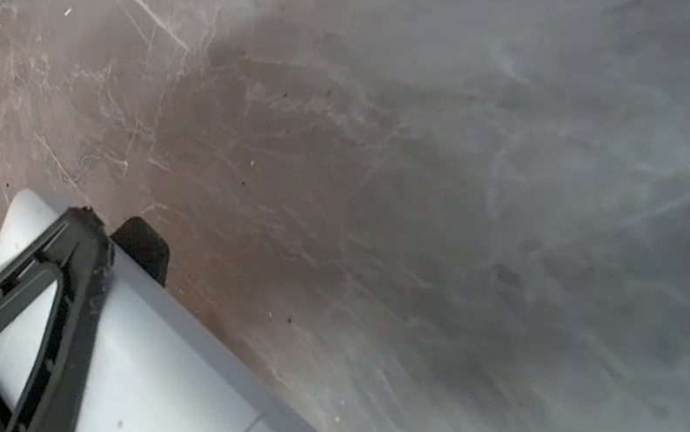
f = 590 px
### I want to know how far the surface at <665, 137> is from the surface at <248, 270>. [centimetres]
12.6

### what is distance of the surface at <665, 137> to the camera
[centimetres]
14.0

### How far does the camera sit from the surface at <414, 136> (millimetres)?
175

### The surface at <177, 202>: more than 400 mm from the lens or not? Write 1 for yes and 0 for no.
0

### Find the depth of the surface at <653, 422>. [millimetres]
140

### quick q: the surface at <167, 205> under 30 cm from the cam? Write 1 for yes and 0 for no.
1

